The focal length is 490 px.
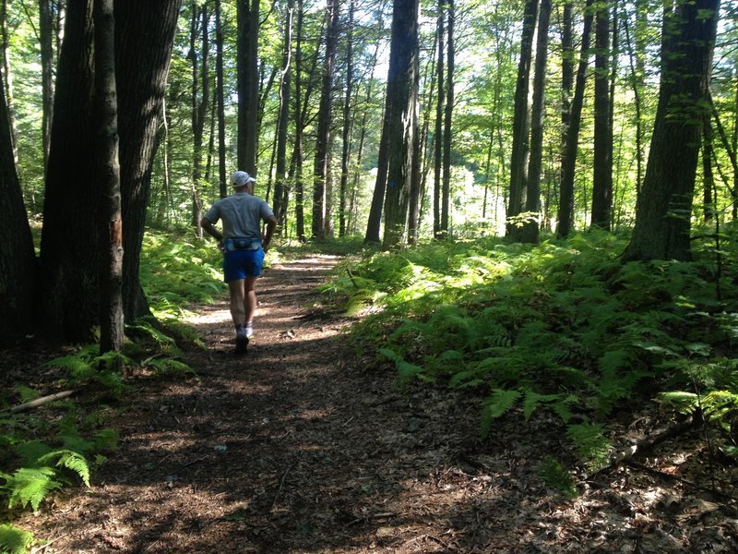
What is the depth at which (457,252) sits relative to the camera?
1117 centimetres

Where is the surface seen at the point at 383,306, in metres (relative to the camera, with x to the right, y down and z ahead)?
(0.22, 0.46, 7.72)

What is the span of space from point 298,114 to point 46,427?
2330 centimetres

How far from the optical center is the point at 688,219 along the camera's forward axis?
5.61 meters

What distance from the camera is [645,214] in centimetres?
596

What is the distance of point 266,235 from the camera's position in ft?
21.6

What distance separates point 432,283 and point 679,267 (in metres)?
3.37

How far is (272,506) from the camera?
306 cm

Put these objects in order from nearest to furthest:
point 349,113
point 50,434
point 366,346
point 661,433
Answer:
point 661,433, point 50,434, point 366,346, point 349,113

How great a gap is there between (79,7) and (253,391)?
4.19m

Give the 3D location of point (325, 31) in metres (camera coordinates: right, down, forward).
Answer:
(-2.16, -12.08, 24.28)

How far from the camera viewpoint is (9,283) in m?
4.80

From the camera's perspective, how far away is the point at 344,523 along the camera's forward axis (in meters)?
2.86

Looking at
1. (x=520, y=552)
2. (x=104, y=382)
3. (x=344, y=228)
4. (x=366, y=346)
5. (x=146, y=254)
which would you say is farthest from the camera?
(x=344, y=228)

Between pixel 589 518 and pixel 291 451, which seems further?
pixel 291 451

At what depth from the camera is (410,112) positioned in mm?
11070

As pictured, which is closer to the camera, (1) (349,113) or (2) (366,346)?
(2) (366,346)

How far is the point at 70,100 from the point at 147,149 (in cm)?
82

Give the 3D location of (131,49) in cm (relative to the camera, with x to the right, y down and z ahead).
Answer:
(-240, -230, 497)

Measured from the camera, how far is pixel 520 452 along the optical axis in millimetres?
3320

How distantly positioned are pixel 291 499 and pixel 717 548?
2.27 metres

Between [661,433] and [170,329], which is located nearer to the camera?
[661,433]

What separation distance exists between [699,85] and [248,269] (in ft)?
19.1
